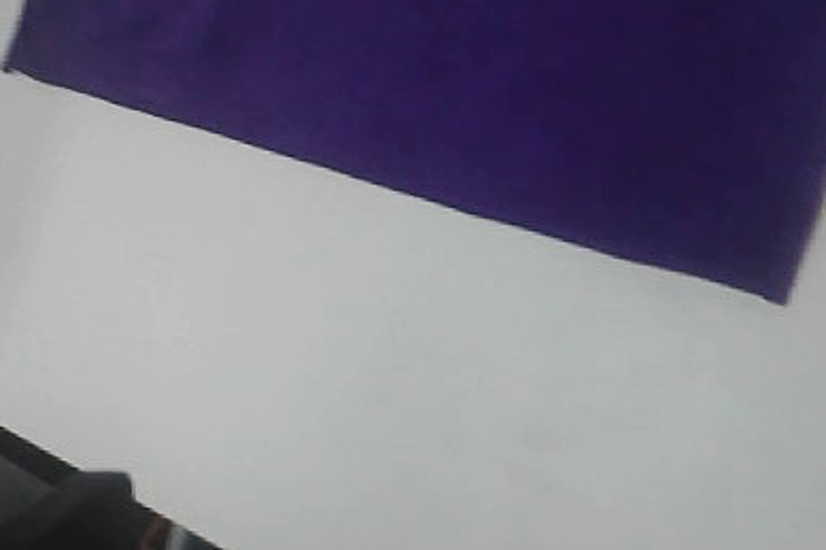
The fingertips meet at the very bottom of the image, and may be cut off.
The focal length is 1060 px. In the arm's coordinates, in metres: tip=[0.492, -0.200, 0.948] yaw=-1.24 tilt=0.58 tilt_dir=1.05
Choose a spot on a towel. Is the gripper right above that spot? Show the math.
Towel: at (487, 7)
Where the gripper would land: (788, 420)
Offset right in the image: about -0.092 m
Offset up in the image: about 0.128 m
Image right, in the arm's axes = (cos(yaw), sin(yaw)) = (cos(-1.24), sin(-1.24)) = (0.325, -0.946)
Image up, in the arm's axes = (-sin(yaw), cos(yaw)) = (0.946, 0.325)
Move = offset right * image right + offset up * image up = -0.092 * (0.325, -0.946) + 0.128 * (0.946, 0.325) = (0.091, 0.129) m
Target = tip + move = (0.492, -0.200) + (0.091, 0.129) = (0.583, -0.071) m
Length of the move = sqrt(0.091^2 + 0.129^2) = 0.158 m
Lined up (within 0.02 m)? 0.158 >= 0.02, so no
